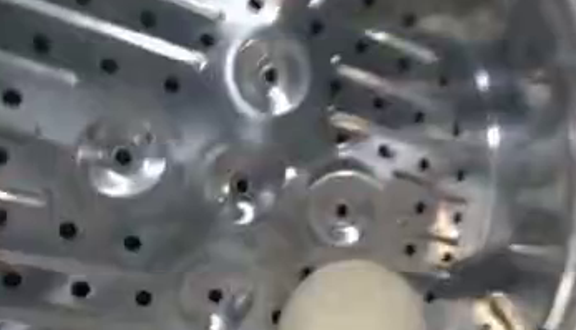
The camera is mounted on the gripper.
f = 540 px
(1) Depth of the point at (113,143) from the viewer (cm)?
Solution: Roughly 24.0 centimeters
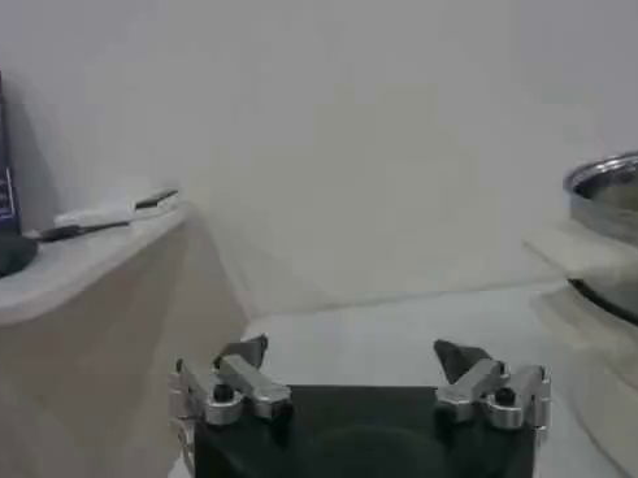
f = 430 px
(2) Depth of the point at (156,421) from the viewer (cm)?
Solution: Roughly 81.3 centimeters
